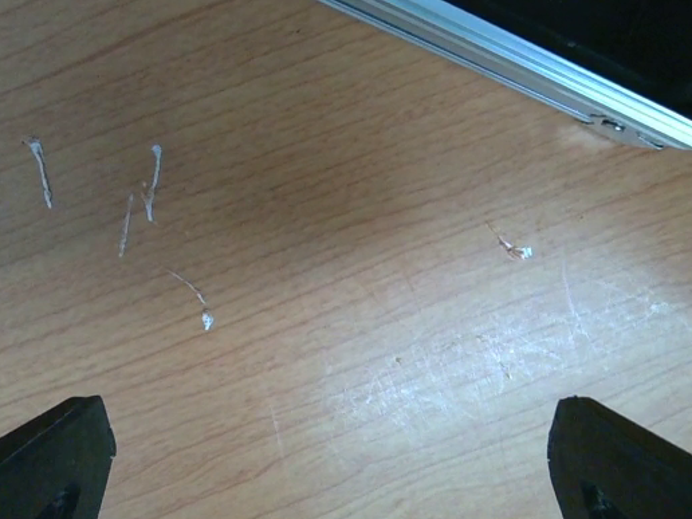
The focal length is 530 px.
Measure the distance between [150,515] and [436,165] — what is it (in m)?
0.137

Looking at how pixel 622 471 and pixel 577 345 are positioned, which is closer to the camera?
pixel 622 471

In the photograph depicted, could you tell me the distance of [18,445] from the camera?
0.071 meters

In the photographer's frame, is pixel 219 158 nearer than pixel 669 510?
No

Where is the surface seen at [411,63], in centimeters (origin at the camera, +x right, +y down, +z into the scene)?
(1.7, -5.1, 13.5)

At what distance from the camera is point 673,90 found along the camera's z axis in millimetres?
111

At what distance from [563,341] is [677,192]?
0.052m

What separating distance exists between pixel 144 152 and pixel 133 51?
26mm

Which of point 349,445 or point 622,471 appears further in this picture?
point 349,445

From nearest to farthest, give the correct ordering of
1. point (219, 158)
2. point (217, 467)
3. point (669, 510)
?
point (669, 510) < point (219, 158) < point (217, 467)

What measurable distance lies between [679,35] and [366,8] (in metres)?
0.069

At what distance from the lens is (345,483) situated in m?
0.164

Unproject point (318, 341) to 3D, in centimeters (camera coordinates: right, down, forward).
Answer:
(-0.8, 2.3, 15.2)

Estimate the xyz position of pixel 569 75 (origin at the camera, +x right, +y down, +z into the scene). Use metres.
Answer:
(0.046, -0.037, 0.107)

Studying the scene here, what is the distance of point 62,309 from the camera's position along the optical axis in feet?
0.478

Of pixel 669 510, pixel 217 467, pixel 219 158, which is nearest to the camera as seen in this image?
pixel 669 510

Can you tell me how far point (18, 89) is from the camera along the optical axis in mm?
130

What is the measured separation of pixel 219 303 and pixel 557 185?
0.099 m

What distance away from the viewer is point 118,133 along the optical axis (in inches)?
5.31

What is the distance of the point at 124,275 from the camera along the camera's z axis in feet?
0.473

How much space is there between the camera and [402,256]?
147 mm

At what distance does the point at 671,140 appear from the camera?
0.114 m

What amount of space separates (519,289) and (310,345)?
6.2 centimetres
